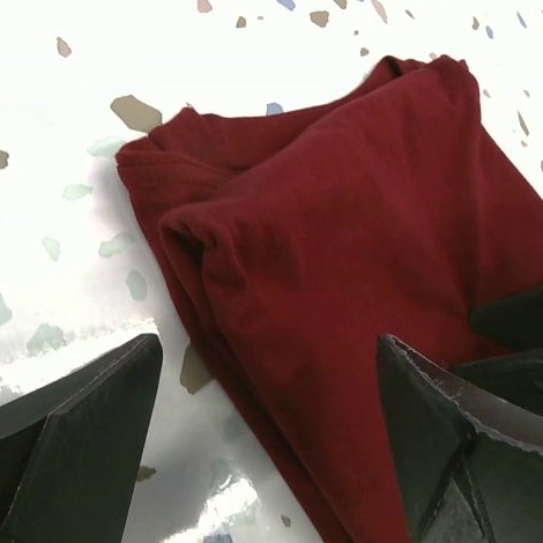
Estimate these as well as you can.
Looking down the gripper's axis, how far ahead of the tips is the maroon cloth located at column 311, row 231? Roughly is fine. Spell it out.
Answer:
five centimetres
Please say whether the maroon cloth located at column 311, row 231 lies to the right of the robot's hand. Write 1 for yes and 0 for no.
Answer:
1
